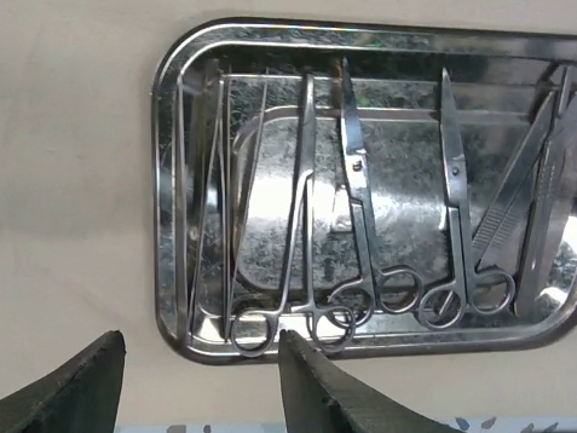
**if the hand moves 3 inches straight ahead, does it still fall short of the tray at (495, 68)
Write 1 for yes and 0 for no.**
1

